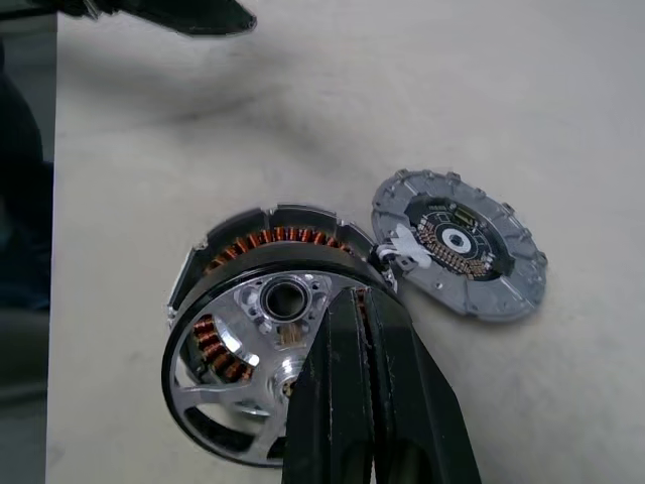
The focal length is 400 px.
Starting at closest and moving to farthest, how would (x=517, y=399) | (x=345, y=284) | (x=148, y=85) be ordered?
(x=345, y=284), (x=517, y=399), (x=148, y=85)

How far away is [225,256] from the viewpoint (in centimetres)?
13.1

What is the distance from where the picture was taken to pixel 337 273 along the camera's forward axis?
0.107 meters

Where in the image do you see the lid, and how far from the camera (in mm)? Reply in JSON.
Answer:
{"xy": [459, 245], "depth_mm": 184}

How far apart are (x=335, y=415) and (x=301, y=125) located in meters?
0.211

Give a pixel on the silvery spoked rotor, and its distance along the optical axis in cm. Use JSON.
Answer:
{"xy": [237, 389], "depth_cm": 11.3}

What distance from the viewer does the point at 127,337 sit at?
161mm

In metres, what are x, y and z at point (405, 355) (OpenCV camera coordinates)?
(0.016, 0.020, 0.071)

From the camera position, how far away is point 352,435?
59 millimetres

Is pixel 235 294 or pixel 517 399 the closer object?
pixel 235 294

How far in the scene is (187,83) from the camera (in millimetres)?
270

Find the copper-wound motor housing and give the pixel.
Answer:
(257,243)

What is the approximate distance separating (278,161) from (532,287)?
5.67 inches

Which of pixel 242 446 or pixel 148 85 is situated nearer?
pixel 242 446

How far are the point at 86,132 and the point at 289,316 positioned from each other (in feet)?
0.670

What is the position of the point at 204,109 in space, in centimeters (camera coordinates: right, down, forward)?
(-7.3, -8.5, 25.4)

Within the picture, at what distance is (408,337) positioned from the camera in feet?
0.246

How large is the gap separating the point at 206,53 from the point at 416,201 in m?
0.202

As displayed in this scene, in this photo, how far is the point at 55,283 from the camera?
0.576 ft

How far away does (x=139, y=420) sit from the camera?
13.9 centimetres
